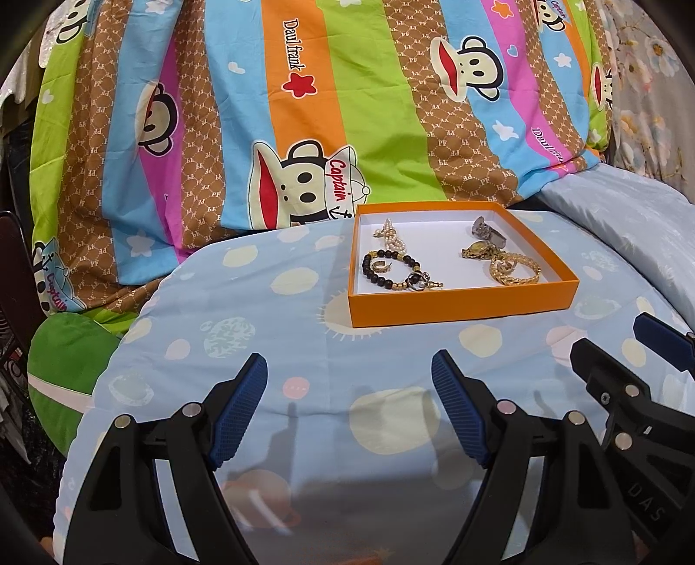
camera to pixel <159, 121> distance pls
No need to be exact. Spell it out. four hundred eleven millimetres
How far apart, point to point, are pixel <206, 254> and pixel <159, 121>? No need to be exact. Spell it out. three hundred eighty-eight millimetres
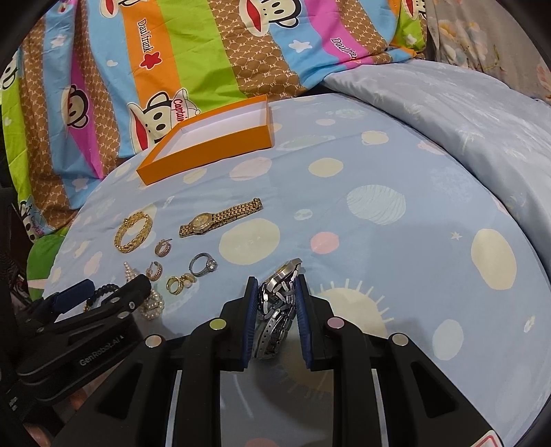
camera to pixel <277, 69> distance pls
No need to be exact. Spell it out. four hundred twenty-nine millimetres
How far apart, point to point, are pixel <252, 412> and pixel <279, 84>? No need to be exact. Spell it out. five hundred sixty-four millimetres
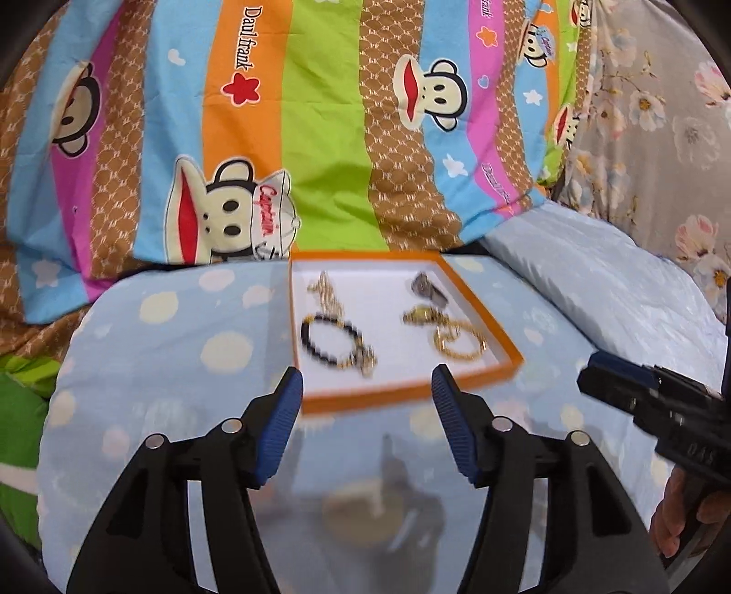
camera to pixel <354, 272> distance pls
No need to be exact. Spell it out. three hundred sixty-four millimetres
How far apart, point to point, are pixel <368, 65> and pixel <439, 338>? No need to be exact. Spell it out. five hundred eleven millimetres
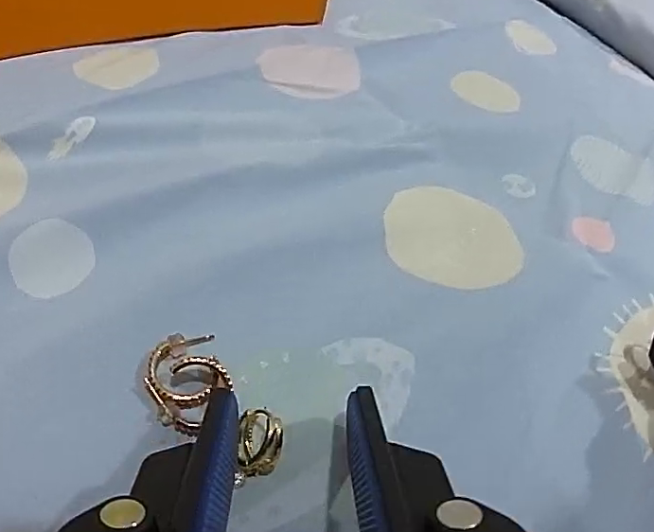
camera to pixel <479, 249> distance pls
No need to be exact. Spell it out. one hundred eighty-three millimetres
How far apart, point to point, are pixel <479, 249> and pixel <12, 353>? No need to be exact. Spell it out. one hundred forty-one millimetres
